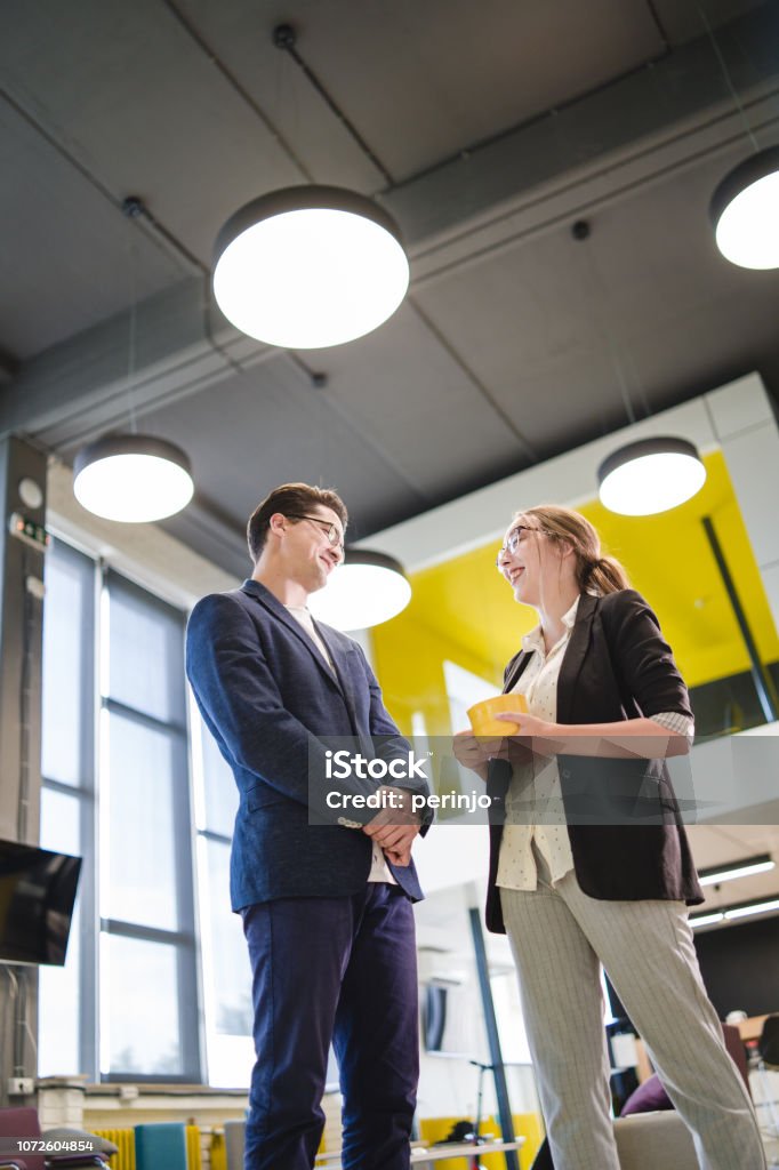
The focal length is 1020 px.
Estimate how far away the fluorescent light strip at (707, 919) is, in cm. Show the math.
Opposite edges: (690, 924), (729, 916)
Actual size ≈ 30.0 cm
Size in the image = √((729 − 690)² + (924 − 916)²) = 40 px
Depth = focal length × actual size ÷ size in the image = 1020 × 30.0 ÷ 40 = 765.0 cm
